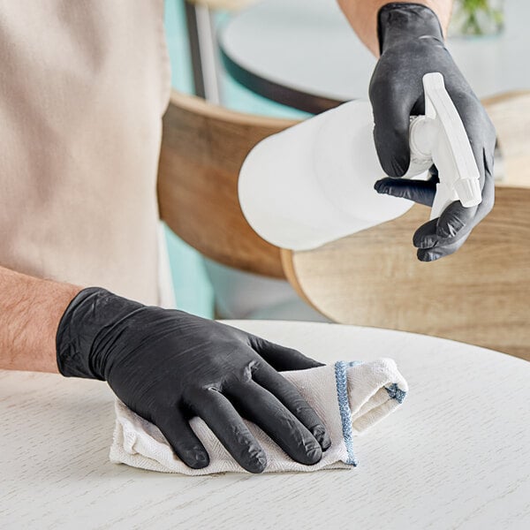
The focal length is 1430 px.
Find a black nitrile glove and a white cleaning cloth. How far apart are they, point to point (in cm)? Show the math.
Black nitrile glove: at (192, 377), depth ≈ 110.8 cm
White cleaning cloth: at (319, 388), depth ≈ 112.4 cm
Offset across the image ≈ 10.0 cm
Depth offset = 112.4 − 110.8 = 1.6 cm
Straight-line distance = √(offset across the image² + depth offset²) = √(10.0² + 1.6²) = 10.1 cm
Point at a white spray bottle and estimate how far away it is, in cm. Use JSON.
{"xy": [346, 172], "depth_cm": 123.0}
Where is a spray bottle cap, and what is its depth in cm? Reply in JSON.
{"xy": [444, 148], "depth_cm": 111.7}
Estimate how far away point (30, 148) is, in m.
1.31
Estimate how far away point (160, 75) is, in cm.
145.3
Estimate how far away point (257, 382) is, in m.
1.12
